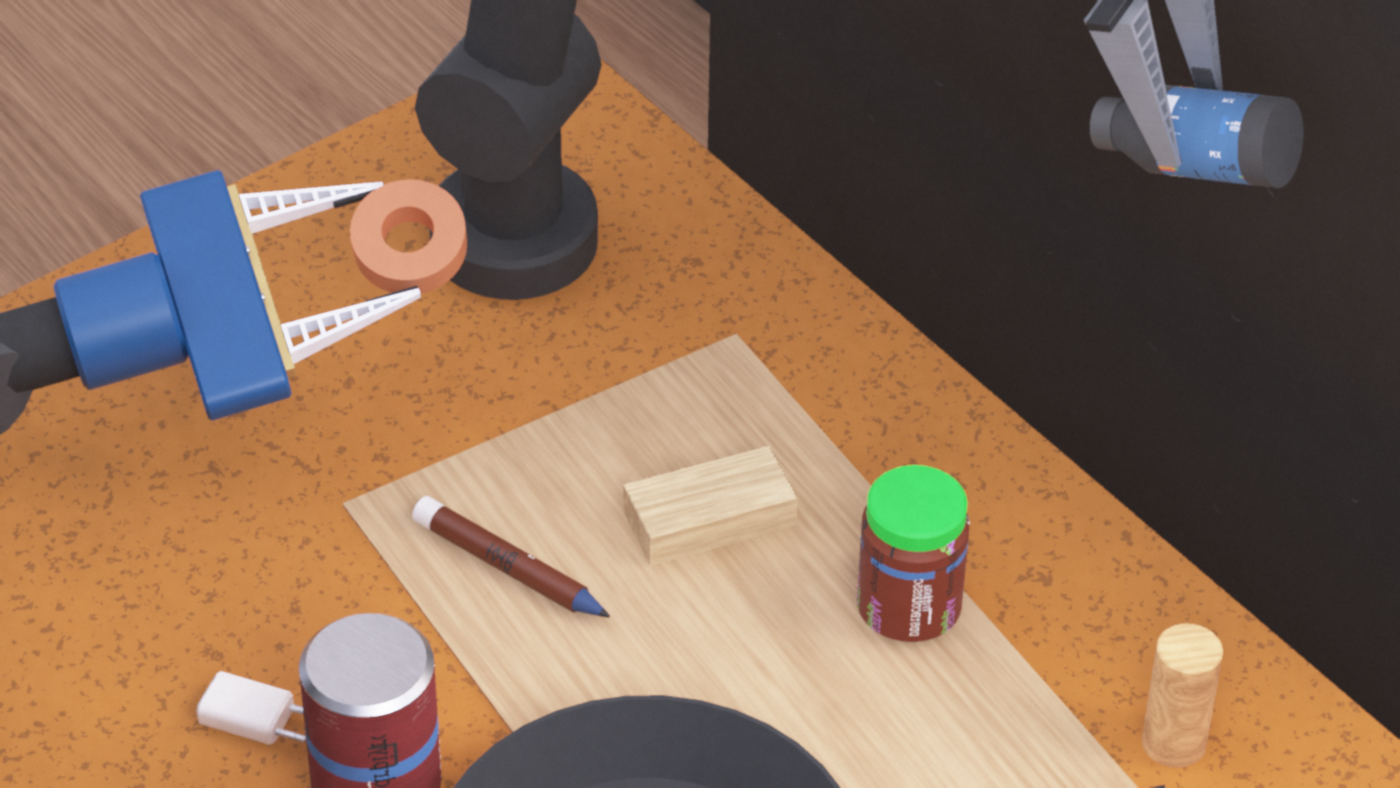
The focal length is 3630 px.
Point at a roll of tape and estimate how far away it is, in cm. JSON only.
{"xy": [401, 209], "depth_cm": 220.4}
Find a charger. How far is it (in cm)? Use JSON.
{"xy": [248, 709], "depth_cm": 207.9}
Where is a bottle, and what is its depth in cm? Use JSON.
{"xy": [1212, 135], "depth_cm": 200.1}
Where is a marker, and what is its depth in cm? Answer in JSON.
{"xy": [506, 557], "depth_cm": 216.2}
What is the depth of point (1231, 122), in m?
1.995
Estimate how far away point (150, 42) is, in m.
3.605
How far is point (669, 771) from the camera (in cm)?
206.0
